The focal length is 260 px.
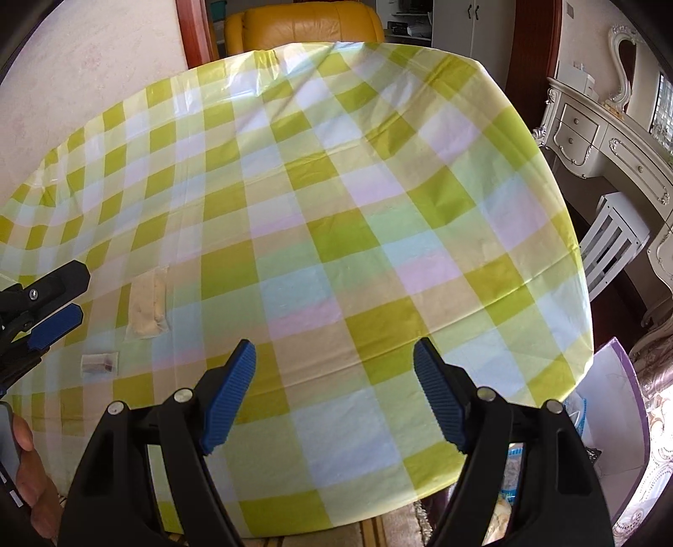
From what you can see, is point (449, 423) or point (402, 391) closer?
point (449, 423)

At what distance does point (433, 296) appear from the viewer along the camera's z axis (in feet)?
0.65

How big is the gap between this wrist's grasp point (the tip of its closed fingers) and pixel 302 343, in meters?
0.06

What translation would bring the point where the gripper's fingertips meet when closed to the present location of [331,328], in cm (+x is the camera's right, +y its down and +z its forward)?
(-0.4, 0.1, 5.8)

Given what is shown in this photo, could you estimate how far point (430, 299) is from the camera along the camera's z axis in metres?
0.20

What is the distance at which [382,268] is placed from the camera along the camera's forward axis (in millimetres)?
216

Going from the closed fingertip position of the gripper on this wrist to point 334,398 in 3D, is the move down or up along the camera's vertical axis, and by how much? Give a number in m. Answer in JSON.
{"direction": "down", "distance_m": 0.043}

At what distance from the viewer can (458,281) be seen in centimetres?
20.4

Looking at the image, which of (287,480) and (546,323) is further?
(546,323)

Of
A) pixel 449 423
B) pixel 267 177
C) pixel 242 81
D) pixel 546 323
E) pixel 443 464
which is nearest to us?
pixel 449 423

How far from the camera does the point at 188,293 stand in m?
0.21

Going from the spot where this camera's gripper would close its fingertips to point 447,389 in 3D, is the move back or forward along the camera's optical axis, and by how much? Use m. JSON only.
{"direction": "back", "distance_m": 0.053}

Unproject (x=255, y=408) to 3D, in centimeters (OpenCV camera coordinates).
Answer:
(-5.4, 8.9, 15.4)

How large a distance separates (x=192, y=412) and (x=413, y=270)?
0.628 ft

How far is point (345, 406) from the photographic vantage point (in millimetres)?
154

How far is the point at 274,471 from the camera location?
128mm

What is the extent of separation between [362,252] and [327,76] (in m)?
0.34

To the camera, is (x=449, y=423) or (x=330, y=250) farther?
(x=330, y=250)

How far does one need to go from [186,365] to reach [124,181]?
0.38 m

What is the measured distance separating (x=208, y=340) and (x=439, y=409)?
0.17 metres

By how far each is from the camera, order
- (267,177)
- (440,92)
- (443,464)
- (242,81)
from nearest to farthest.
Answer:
1. (443,464)
2. (440,92)
3. (267,177)
4. (242,81)

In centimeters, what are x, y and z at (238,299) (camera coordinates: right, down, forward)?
(-8.0, 1.8, 20.5)

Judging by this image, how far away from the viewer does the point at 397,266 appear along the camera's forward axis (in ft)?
0.71

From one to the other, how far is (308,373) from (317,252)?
0.350ft

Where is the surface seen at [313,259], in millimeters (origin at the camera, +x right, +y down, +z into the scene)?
(-19, -15, 225)

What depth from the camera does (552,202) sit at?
16.6cm

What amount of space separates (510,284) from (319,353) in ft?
0.58
